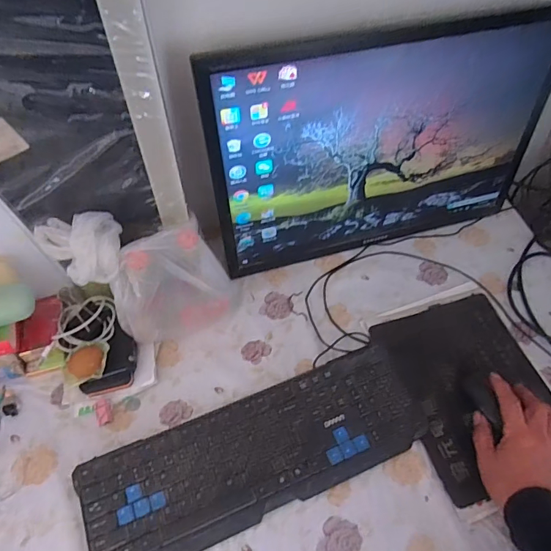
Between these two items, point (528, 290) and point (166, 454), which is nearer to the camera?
point (166, 454)

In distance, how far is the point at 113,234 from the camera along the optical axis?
54.1 centimetres

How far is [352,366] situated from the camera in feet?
1.95

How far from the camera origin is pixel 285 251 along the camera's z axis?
27.54 inches

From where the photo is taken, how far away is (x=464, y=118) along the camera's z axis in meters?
0.62

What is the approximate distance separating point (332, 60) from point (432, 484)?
1.759 ft

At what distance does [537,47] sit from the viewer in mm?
567

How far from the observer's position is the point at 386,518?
514mm

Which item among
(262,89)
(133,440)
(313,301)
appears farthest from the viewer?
(313,301)

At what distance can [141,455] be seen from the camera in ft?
1.73

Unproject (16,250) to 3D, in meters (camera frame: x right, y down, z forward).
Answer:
(-0.337, -0.032, 0.562)

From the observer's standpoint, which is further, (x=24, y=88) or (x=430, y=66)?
(x=430, y=66)

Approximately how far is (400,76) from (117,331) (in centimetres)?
51.0

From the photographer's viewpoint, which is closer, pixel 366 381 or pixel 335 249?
pixel 366 381

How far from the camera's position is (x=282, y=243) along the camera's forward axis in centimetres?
68.6

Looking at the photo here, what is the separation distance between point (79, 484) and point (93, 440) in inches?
2.27

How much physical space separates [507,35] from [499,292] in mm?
371

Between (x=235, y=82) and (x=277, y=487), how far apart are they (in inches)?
18.86

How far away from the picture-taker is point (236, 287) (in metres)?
0.70

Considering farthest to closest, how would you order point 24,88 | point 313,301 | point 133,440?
point 313,301 → point 133,440 → point 24,88

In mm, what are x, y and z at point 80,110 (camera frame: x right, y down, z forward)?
(-207, -175, 463)

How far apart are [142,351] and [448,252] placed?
53.6 centimetres

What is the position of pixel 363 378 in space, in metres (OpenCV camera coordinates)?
(0.122, 0.143, 0.587)
